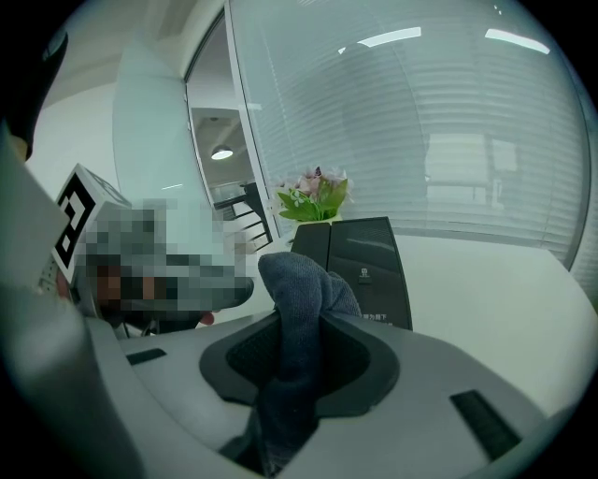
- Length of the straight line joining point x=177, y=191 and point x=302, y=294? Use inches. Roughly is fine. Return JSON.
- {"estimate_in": 56}
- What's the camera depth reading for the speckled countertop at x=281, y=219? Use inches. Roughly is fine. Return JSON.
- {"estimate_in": null}
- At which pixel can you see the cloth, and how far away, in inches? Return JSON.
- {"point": [297, 293], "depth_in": 4}
